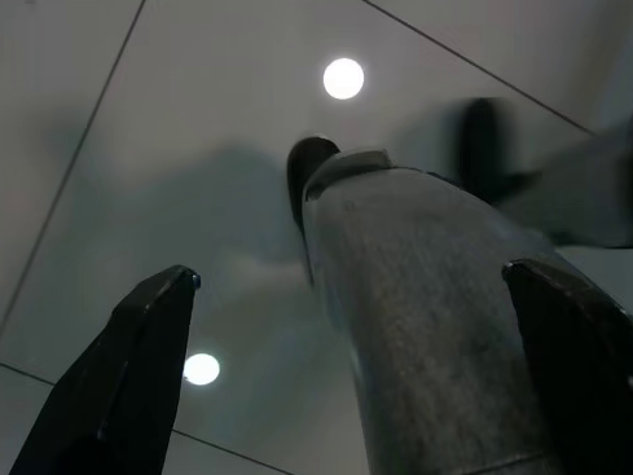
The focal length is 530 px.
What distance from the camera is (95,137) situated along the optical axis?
560mm

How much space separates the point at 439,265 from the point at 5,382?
61.7 centimetres

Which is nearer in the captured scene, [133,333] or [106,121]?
[133,333]

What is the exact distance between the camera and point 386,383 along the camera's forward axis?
0.125 meters

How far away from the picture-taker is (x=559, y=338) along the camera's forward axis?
9.1 centimetres

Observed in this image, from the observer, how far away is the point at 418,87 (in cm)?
62.9

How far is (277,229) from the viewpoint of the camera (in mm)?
624

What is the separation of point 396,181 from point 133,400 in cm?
17.8

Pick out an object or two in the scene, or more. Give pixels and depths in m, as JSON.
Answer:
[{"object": "can", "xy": [423, 326], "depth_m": 0.130}]

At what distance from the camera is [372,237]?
0.582ft

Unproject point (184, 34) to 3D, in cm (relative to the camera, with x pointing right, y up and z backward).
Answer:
(-14.5, 22.4, -56.4)

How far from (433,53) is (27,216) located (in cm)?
50.0

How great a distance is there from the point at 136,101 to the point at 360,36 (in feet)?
0.870

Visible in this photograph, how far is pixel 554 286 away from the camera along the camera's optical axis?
9.3 cm

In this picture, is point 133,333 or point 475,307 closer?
point 133,333

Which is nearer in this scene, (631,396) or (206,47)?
(631,396)

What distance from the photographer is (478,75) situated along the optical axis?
0.647 meters

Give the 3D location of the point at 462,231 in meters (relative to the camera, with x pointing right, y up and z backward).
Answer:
(0.046, 0.002, -0.167)
